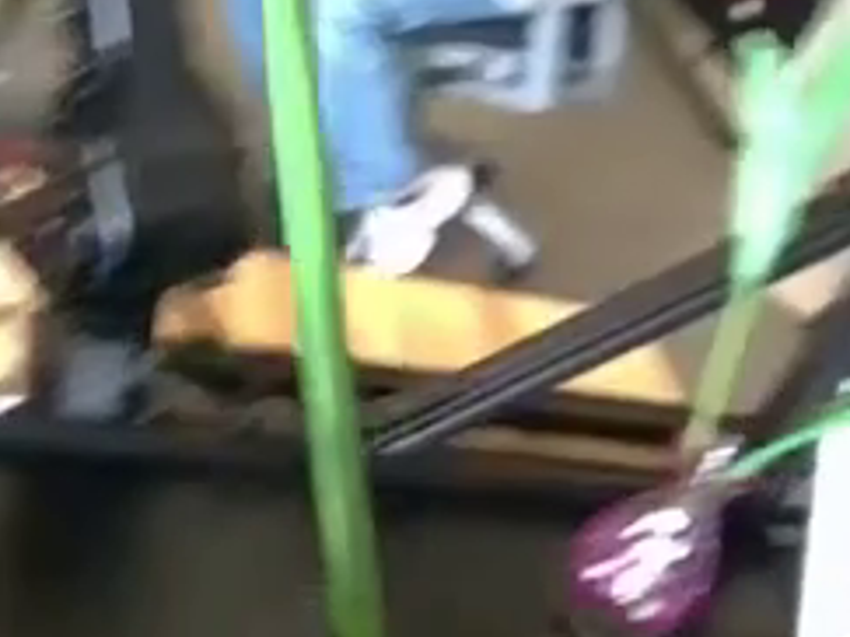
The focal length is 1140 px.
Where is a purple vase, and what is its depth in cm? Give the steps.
Pixel: (645, 547)
Opposite edges: (588, 524), (720, 543)
Size in the image = sqrt((720 - 588)**2 + (543 - 524)**2) = 133 px
Physical size ~ 5.9 cm
Distance = focal length * physical size / size in the image = 1140 * 5.9 / 133 = 50.6 cm
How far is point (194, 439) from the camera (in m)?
0.532
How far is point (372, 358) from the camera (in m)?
0.617
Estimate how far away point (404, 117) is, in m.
1.974
